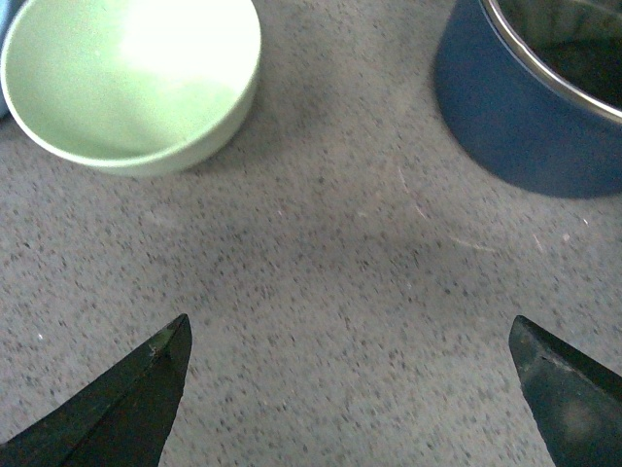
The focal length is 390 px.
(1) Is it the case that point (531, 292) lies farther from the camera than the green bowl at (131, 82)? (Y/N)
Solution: N
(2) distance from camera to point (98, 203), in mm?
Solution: 238 millimetres
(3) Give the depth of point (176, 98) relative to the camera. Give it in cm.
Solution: 25.6 centimetres
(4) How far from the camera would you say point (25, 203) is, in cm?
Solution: 23.9 centimetres
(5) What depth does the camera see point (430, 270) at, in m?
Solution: 0.223 metres
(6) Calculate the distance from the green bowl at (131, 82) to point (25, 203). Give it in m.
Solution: 0.103 metres
